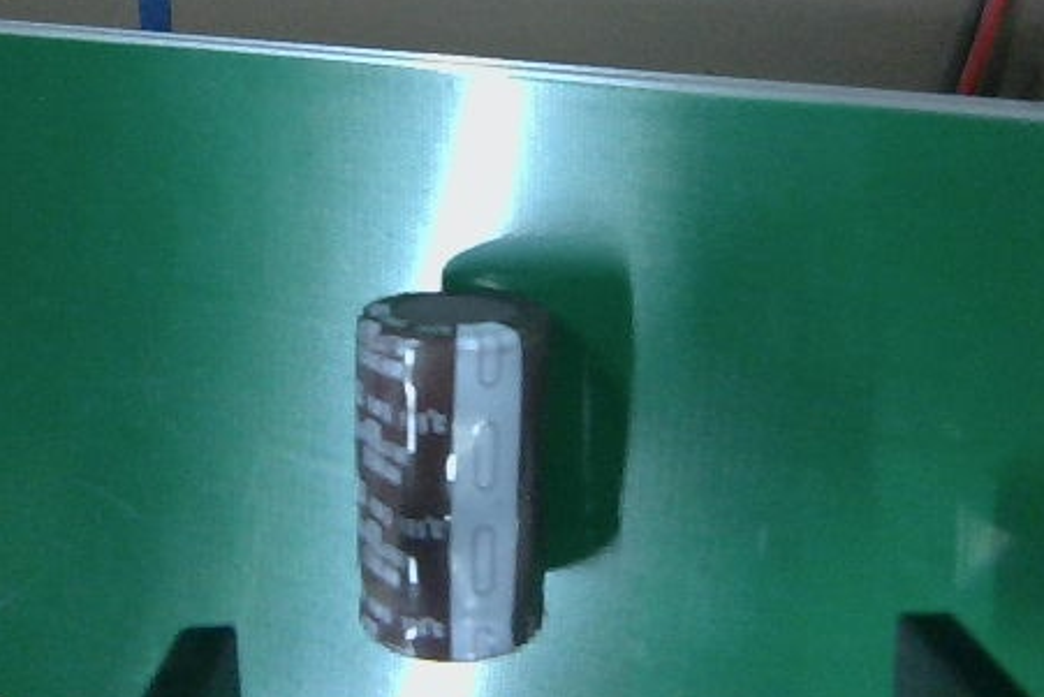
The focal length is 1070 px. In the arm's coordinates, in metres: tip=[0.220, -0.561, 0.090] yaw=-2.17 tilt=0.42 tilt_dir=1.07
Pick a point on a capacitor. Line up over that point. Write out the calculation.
Capacitor: at (445, 362)
Where the gripper would land: (600, 586)
Offset right in the picture: about -0.015 m
Offset up in the picture: about 0.043 m
Picture right, in the arm's axes = (cos(yaw), sin(yaw)) = (cos(-2.17), sin(-2.17)) = (-0.564, -0.826)
Picture up, in the arm's axes = (-sin(yaw), cos(yaw)) = (0.826, -0.564)
Move = offset right * picture right + offset up * picture up = -0.015 * (-0.564, -0.826) + 0.043 * (0.826, -0.564) = (0.044, -0.012) m
New position = tip + move = (0.220, -0.561) + (0.044, -0.012) = (0.264, -0.573) m
Distance to move = sqrt(0.044^2 + (-0.012)^2) = 0.046 m
Lined up already (within 0.02 m)? 0.046 >= 0.02, so no
